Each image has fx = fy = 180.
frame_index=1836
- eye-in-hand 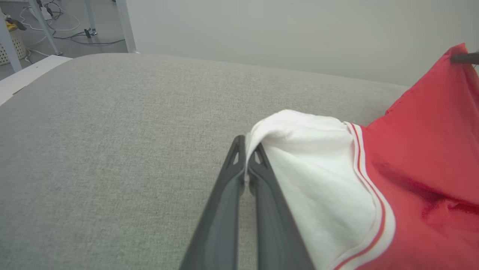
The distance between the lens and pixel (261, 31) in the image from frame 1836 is 55.9 centimetres.
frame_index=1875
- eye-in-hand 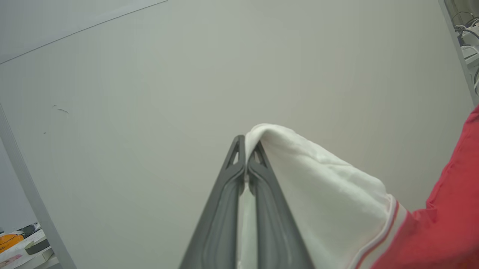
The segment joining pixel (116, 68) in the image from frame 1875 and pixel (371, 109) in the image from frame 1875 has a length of 59.7 centimetres.
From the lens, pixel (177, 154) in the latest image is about 41.1 centimetres away.
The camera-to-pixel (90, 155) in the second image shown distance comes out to 39.7 centimetres.
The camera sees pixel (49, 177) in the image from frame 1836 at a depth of 16.6 centimetres.
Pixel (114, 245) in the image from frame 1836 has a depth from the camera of 13.8 centimetres.
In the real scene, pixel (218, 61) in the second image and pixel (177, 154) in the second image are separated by 22.8 centimetres, point to point.
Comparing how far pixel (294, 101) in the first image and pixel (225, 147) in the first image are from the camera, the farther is pixel (294, 101) in the first image.
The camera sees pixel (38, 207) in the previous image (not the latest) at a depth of 14.7 centimetres.
